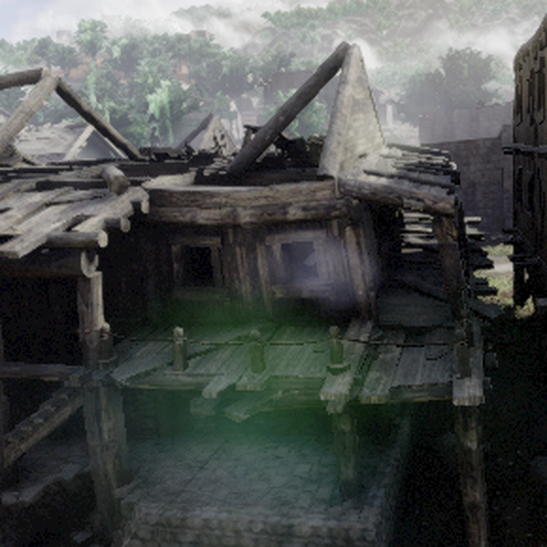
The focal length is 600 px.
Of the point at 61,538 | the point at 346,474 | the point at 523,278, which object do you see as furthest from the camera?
the point at 523,278

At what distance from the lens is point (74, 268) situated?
12179 millimetres

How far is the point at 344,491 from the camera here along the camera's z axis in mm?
11556

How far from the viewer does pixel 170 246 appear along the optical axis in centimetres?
1408

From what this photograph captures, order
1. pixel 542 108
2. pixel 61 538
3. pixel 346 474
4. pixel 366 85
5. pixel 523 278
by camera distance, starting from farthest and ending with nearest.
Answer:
pixel 523 278, pixel 366 85, pixel 61 538, pixel 542 108, pixel 346 474

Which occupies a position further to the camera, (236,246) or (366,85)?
(366,85)

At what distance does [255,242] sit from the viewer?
43.8ft

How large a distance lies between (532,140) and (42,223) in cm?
1192

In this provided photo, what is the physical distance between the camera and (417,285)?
1477cm

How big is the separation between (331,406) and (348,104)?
23.5 ft

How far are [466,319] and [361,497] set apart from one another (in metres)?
3.73

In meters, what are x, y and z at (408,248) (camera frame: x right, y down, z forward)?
(4.37, -0.87, 19.09)

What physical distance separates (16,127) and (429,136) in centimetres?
3931

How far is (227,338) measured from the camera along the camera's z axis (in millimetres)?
12890

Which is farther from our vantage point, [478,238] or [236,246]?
[478,238]

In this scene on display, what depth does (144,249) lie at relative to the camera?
1409 cm

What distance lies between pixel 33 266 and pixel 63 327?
3070 millimetres

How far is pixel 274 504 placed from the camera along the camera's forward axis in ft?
38.4

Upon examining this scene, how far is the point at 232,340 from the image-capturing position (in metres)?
12.8

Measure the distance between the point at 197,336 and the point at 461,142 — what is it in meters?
22.9

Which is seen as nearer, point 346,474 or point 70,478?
point 346,474

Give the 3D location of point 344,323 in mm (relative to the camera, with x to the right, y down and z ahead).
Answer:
(1563, 1013, 13101)

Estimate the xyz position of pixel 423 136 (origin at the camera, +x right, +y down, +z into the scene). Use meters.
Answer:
(12.98, -11.89, 49.92)
